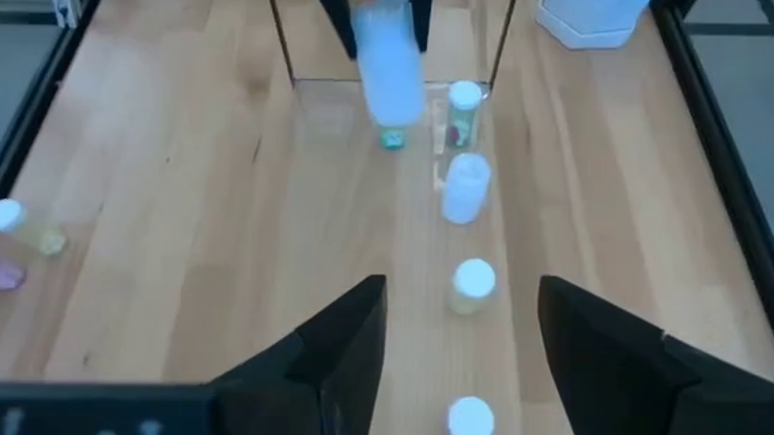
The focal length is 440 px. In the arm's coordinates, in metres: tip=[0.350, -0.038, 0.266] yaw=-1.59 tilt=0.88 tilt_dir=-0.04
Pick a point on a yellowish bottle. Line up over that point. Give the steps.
Yellowish bottle: pixel (472, 275)
Spot straight below the gripper: (426, 411)
Gap right in the picture ≈ 0.029 m
Gap up in the picture ≈ 0.077 m
Picture right, in the arm's axes = (cos(yaw), sin(yaw)) = (cos(-1.59), sin(-1.59)) = (-0.019, -1.000)
Picture up, in the arm's axes = (-sin(yaw), cos(yaw)) = (1.000, -0.019)
Move = gap right × picture right + gap up × picture up = 0.029 × (-0.019, -1.000) + 0.077 × (1.000, -0.019) = (0.076, -0.030) m
New position = tip + move = (0.350, -0.038) + (0.076, -0.030) = (0.426, -0.068) m
Distance to move = √(0.076² + (-0.030)²) = 0.082 m
Lined up before the move (within 0.02 m)? 0.082 ≥ 0.02, so no
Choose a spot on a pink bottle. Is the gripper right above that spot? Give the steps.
Pink bottle: pixel (4, 273)
Spot straight below the gripper: (426, 411)
Gap right in the picture ≈ -0.358 m
Gap up in the picture ≈ 0.107 m
Picture right, in the arm's axes = (cos(yaw), sin(yaw)) = (cos(-1.59), sin(-1.59)) = (-0.019, -1.000)
Picture up, in the arm's axes = (-sin(yaw), cos(yaw)) = (1.000, -0.019)
Move = gap right × picture right + gap up × picture up = -0.358 × (-0.019, -1.000) + 0.107 × (1.000, -0.019) = (0.114, 0.356) m
New position = tip + move = (0.350, -0.038) + (0.114, 0.356) = (0.464, 0.318) m
Distance to move = √(0.114² + 0.356²) = 0.374 m
Lined up (within 0.02 m)? 0.374 ≥ 0.02, so no
